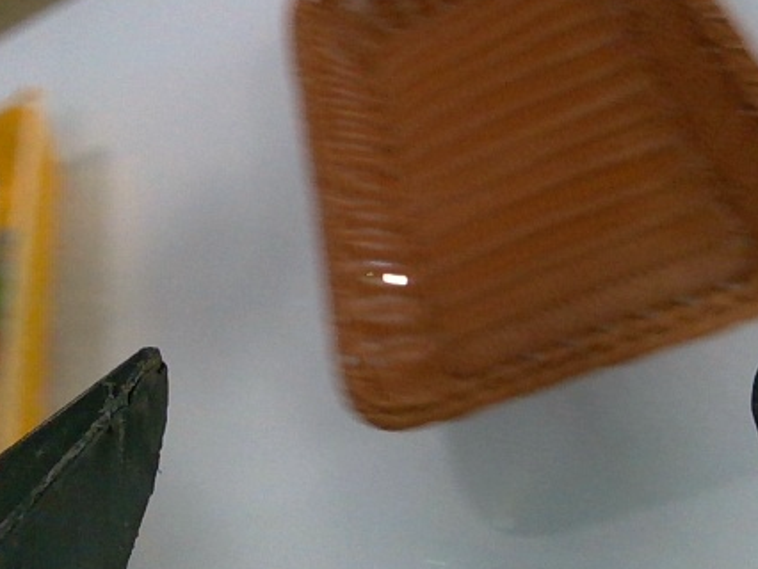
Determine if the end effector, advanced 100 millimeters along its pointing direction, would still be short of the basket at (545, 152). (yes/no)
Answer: yes
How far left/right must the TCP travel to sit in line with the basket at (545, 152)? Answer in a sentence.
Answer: To line the gripper up with the basket at (545, 152), it needs to move 3.0 inches right.
